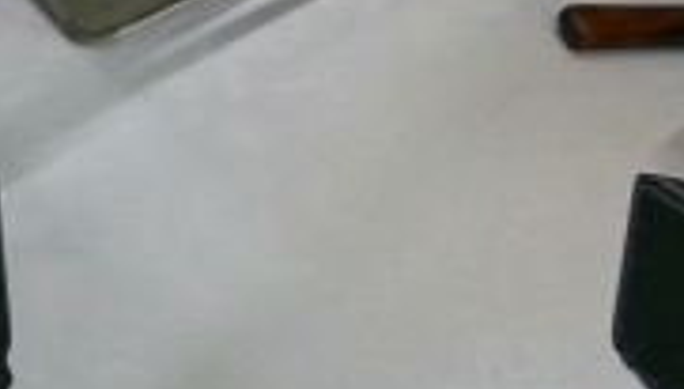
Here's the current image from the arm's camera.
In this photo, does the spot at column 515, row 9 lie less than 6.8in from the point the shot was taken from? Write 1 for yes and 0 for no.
0
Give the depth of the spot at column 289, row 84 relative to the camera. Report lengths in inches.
Around 10.5in.
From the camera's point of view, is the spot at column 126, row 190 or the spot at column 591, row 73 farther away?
The spot at column 591, row 73.
